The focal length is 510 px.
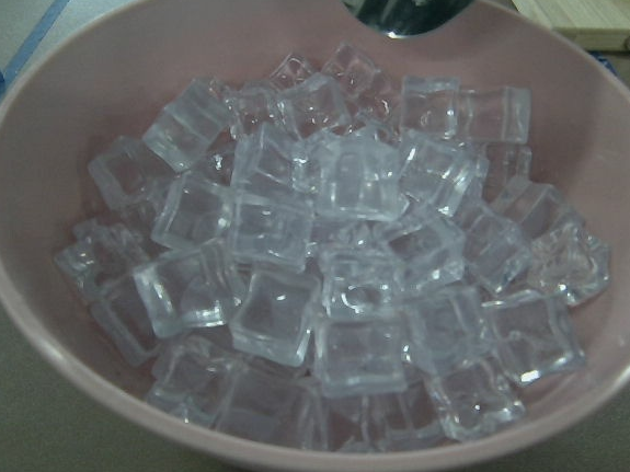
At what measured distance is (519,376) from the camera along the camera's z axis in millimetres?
148

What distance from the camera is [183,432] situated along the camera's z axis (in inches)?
3.77

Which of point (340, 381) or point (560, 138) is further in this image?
point (560, 138)

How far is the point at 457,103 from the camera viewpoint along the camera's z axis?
213 mm

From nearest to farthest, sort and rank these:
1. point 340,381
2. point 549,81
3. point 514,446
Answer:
point 514,446, point 340,381, point 549,81

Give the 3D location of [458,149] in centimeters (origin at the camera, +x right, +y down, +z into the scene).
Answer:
(5.8, -3.5, 20.4)

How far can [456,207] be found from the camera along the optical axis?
19.0 centimetres

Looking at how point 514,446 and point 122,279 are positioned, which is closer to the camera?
point 514,446

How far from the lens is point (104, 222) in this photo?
183 mm

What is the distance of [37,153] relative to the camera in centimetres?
16.4

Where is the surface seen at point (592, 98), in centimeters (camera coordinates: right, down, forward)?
(10.3, -5.1, 18.7)

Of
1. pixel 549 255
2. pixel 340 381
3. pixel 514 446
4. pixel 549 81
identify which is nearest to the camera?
pixel 514 446

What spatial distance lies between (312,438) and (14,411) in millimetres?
123

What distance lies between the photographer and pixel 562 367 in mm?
143

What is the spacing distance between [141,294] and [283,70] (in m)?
0.115

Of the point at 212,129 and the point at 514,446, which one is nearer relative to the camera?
the point at 514,446

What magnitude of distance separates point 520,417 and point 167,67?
0.185 meters

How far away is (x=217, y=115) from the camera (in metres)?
0.210

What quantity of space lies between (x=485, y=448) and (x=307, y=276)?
3.33 inches

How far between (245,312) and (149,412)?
67mm

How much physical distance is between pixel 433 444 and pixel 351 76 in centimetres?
15.6

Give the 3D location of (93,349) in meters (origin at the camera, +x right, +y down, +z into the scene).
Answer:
(-0.062, 0.032, 0.144)

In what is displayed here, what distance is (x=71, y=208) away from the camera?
177 mm
